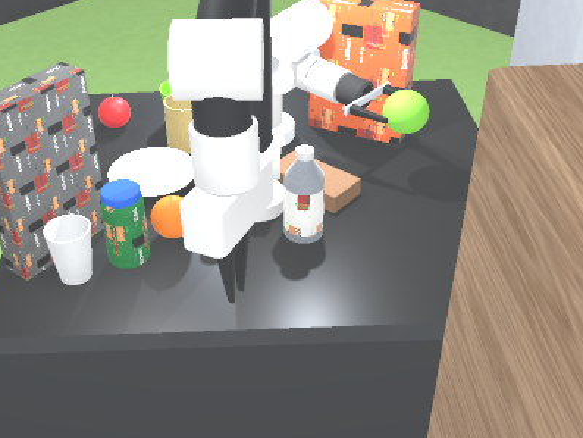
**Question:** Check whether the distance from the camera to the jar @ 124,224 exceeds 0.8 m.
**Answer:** Yes.

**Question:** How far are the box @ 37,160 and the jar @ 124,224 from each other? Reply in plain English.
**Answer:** Looks like 0.17 m.

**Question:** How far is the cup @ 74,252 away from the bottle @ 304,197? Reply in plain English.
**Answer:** 0.38 m

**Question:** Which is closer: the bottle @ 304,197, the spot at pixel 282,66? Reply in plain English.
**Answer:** That's the bottle @ 304,197.

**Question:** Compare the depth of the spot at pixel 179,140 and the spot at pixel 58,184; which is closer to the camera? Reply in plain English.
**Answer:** The spot at pixel 58,184 is closest.

